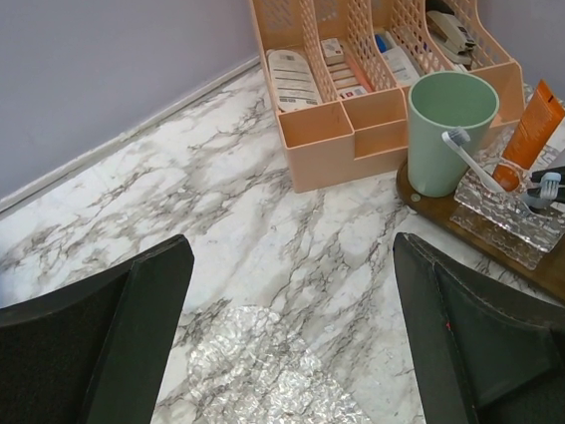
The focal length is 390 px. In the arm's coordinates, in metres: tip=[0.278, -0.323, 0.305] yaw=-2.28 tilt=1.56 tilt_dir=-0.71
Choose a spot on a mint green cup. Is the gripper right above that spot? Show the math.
Mint green cup: at (447, 101)
Where the gripper would land: (327, 402)
Offset right in the picture ≈ 0.150 m
Offset up in the picture ≈ 0.269 m
Picture right, in the arm's axes = (cos(yaw), sin(yaw)) = (cos(-2.28), sin(-2.28)) = (-0.651, -0.759)
Picture up, in the arm's axes = (-sin(yaw), cos(yaw)) = (0.759, -0.651)
Move = offset right × picture right + offset up × picture up = 0.150 × (-0.651, -0.759) + 0.269 × (0.759, -0.651) = (0.107, -0.289) m
Target = tip + move = (0.278, -0.323) + (0.107, -0.289) = (0.385, -0.612) m
Length of the move = √(0.107² + (-0.289)²) = 0.308 m
Lined up (within 0.02 m)? 0.308 ≥ 0.02, so no
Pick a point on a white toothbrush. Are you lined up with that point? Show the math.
White toothbrush: at (456, 138)
Where the gripper would land: (327, 402)
Offset right in the picture ≈ 0.122 m
Offset up in the picture ≈ 0.157 m
Picture right, in the arm's axes = (cos(yaw), sin(yaw)) = (cos(-2.28), sin(-2.28)) = (-0.651, -0.759)
Picture up, in the arm's axes = (-sin(yaw), cos(yaw)) = (0.759, -0.651)
Move = offset right × picture right + offset up × picture up = 0.122 × (-0.651, -0.759) + 0.157 × (0.759, -0.651) = (0.040, -0.195) m
Target = tip + move = (0.278, -0.323) + (0.040, -0.195) = (0.318, -0.518) m
Length of the move = √(0.040² + (-0.195)²) = 0.199 m
Lined up (within 0.02 m)? 0.199 ≥ 0.02, so no
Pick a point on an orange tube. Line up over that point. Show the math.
Orange tube: at (544, 113)
Where the gripper would land: (327, 402)
Offset right in the picture ≈ 0.210 m
Offset up in the picture ≈ 0.191 m
Picture right, in the arm's axes = (cos(yaw), sin(yaw)) = (cos(-2.28), sin(-2.28)) = (-0.651, -0.759)
Picture up, in the arm's axes = (-sin(yaw), cos(yaw)) = (0.759, -0.651)
Move = offset right × picture right + offset up × picture up = 0.210 × (-0.651, -0.759) + 0.191 × (0.759, -0.651) = (0.008, -0.284) m
Target = tip + move = (0.278, -0.323) + (0.008, -0.284) = (0.286, -0.607) m
Length of the move = √(0.008² + (-0.284)²) = 0.284 m
Lined up already (within 0.02 m)? 0.284 ≥ 0.02, so no
